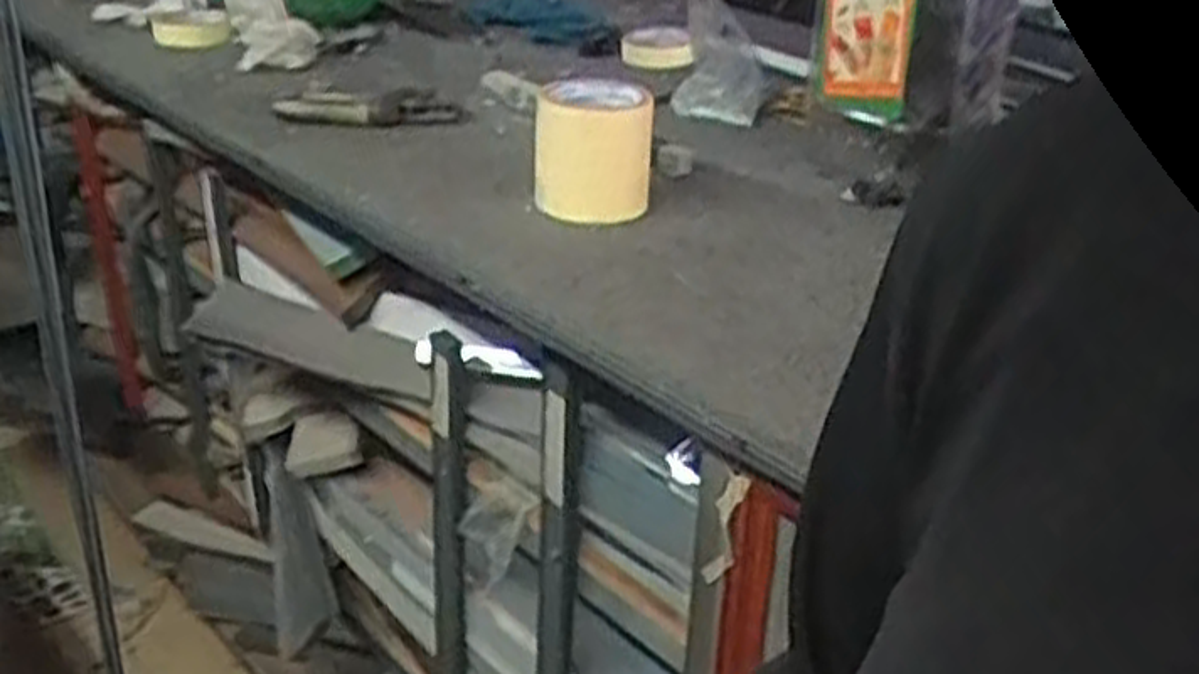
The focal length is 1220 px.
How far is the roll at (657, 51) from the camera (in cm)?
144.0
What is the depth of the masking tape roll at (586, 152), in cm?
99.5
